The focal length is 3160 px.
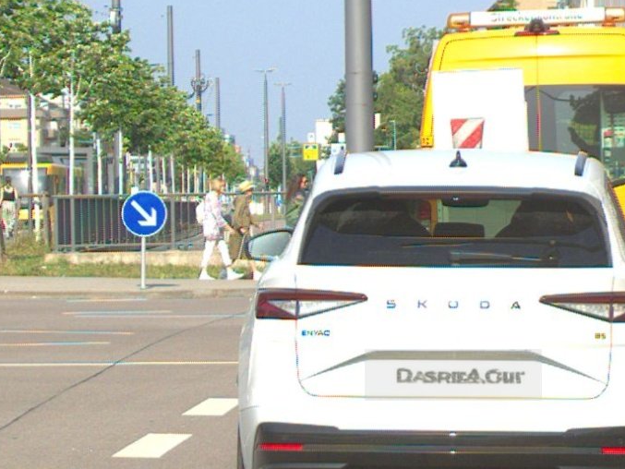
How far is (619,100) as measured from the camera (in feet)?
76.3

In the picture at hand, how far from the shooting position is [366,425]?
12117 mm

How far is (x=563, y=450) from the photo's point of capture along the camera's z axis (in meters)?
12.0

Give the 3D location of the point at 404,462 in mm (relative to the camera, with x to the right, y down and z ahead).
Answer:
(351, 864, 12024)

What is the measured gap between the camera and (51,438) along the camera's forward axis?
1790 cm

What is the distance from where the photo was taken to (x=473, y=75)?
23222 mm

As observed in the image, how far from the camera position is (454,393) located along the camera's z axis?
12.1 meters

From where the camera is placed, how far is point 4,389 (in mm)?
21927

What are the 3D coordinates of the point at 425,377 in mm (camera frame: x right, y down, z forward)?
(433, 547, 12180)

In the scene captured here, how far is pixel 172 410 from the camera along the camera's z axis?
788 inches

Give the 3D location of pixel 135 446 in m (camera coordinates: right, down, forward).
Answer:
(-0.97, 1.15, 17.30)

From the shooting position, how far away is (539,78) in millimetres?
23165
